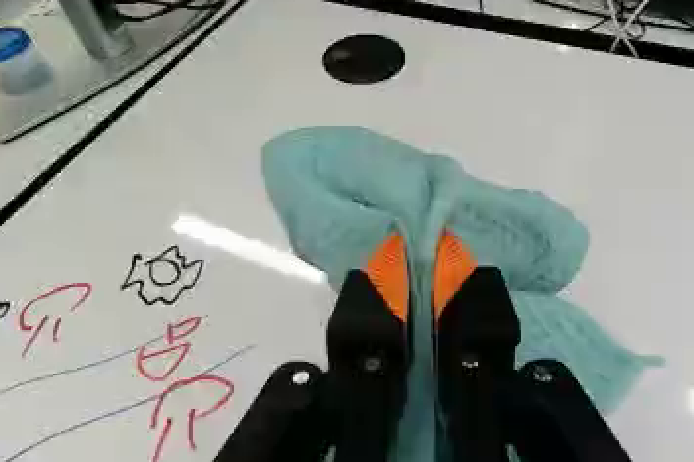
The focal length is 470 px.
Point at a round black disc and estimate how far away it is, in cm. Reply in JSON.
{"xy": [356, 59], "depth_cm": 51.2}
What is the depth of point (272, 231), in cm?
36.6
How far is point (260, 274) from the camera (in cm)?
34.1
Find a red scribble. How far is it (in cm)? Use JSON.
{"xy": [183, 329], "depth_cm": 31.3}
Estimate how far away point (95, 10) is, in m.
0.535
